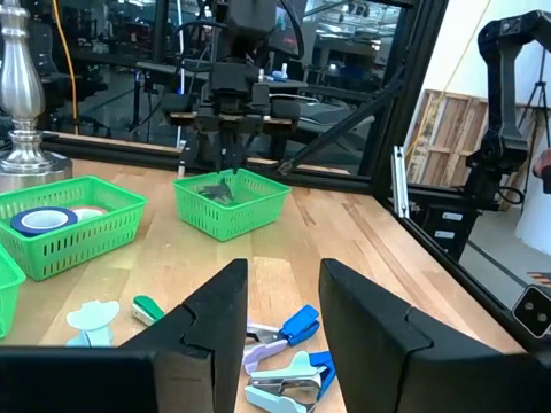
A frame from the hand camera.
Which one is more distant from the lens: the spot at (18, 171) or the spot at (231, 333)? Return JSON. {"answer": "spot at (18, 171)"}
Does the spot at (48, 227) lie beyond 200 mm of the camera? Return JSON. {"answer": true}
How distant is the spot at (35, 333) from the spot at (48, 227)? (in millimeters) Return JSON. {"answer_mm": 125}
